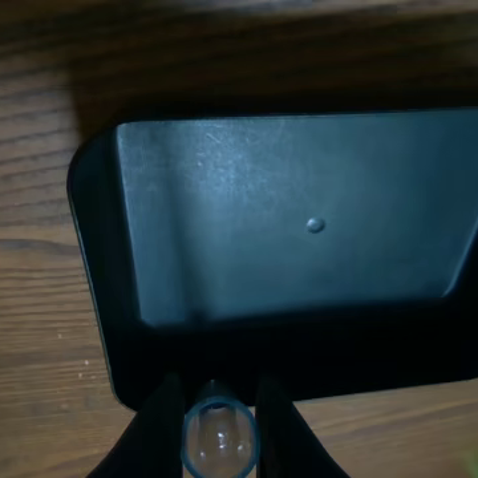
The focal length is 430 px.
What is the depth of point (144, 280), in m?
0.188
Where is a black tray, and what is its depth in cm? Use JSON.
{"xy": [331, 251], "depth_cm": 19.8}
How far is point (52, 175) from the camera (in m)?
0.163
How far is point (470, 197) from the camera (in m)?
0.191
